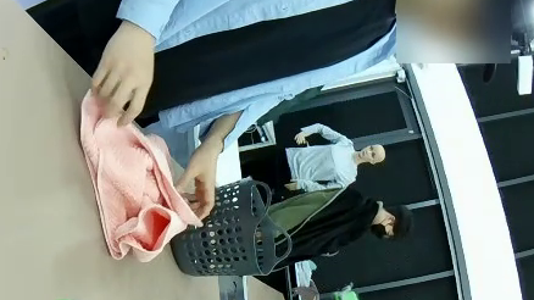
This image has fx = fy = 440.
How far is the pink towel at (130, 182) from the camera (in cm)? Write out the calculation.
True size ≈ 29.0 cm
Edges: (92, 95), (160, 249)
Apparent size = sqrt((160 - 92)^2 + (249 - 95)^2) = 168 px
Depth = focal length * true size / apparent size = 440 * 29.0 / 168 = 76.0 cm
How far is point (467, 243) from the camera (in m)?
4.220
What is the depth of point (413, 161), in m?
5.041
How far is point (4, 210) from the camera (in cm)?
50.8
